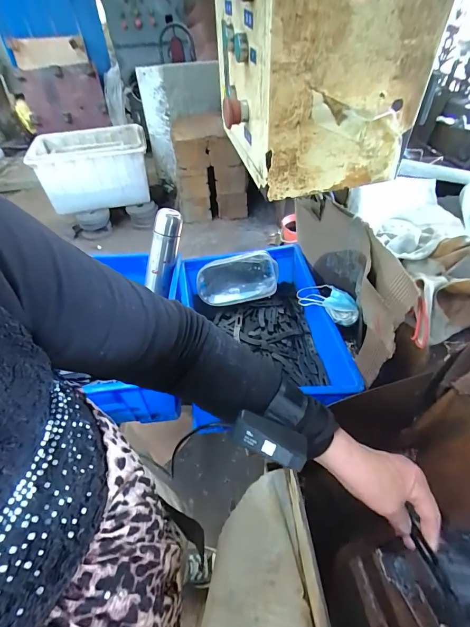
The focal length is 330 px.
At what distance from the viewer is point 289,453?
299mm

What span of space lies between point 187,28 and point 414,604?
2705mm

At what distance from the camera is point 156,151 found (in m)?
2.213

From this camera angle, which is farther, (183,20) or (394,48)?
(183,20)

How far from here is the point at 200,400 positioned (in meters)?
0.343

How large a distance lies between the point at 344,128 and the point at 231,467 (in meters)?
1.089

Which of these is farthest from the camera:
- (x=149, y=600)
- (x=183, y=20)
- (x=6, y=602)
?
(x=183, y=20)

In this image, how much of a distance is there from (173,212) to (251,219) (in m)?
1.381

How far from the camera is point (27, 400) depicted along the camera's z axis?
0.164 m

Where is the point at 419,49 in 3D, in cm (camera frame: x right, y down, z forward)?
(20.3, -29.1, 36.2)

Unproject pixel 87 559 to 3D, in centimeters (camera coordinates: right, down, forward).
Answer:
(-7.2, 11.9, 16.0)

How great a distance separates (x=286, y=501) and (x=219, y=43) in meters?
0.690

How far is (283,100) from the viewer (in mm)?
370

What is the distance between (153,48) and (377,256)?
8.561 feet

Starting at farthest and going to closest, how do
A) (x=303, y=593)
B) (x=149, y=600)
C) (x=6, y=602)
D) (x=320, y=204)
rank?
(x=320, y=204) → (x=303, y=593) → (x=149, y=600) → (x=6, y=602)

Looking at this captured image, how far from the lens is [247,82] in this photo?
1.431ft

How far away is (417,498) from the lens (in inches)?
13.07

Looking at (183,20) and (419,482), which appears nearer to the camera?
(419,482)

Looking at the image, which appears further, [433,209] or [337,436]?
[433,209]

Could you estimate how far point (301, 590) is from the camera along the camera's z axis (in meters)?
0.395

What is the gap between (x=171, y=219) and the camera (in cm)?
73.0

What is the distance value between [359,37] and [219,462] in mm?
1186

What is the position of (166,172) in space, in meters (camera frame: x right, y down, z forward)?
(-0.462, -0.953, 2.216)
